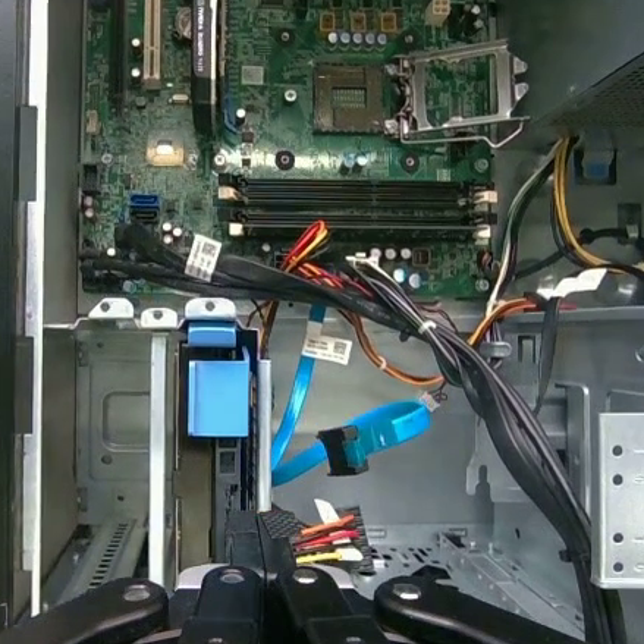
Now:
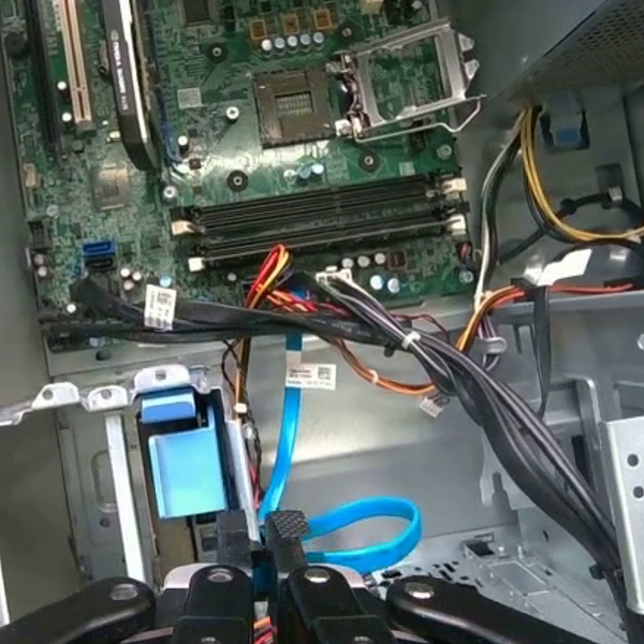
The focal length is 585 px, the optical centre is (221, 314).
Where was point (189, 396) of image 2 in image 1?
[232, 330]
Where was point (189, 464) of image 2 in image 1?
[222, 391]
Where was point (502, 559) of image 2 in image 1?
[472, 552]
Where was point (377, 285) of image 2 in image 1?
[399, 278]
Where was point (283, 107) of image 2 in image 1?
[338, 99]
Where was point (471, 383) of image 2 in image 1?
[477, 374]
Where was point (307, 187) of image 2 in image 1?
[348, 176]
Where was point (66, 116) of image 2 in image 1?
[135, 72]
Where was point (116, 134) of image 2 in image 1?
[180, 96]
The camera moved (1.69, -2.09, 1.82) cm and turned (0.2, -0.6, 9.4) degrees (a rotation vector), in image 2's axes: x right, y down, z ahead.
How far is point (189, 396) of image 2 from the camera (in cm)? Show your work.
Same point in image 1: (232, 330)
Lens distortion: small
Without the rotation = (232, 330) rotated by (-0.2, 0.6, -9.4) degrees = (241, 330)
Disparity in y = 330 − 396 = -66 px
Pixels from centre = 330 − 314 = 16 px
Depth = (focal length × move down − pixels from centre × move ahead) ÷ disparity = (585 × (-2.09) − 16 × 1.82) ÷ (-66) = (-1222.65 − 29.12) ÷ (-66) = -1251.77 ÷ (-66) = 19.0 cm
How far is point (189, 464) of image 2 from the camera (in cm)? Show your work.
Same point in image 1: (222, 391)
Lens distortion: small
Without the rotation = (222, 391) rotated by (-0.2, 0.6, -9.4) degrees = (241, 391)
Disparity in y = 391 − 464 = -73 px
Pixels from centre = 391 − 314 = 77 px
Depth = (focal length × move down − pixels from centre × move ahead) ÷ disparity = (585 × (-2.09) − 77 × 1.82) ÷ (-73) = (-1222.65 − 140.14) ÷ (-73) = -1362.79 ÷ (-73) = 18.7 cm
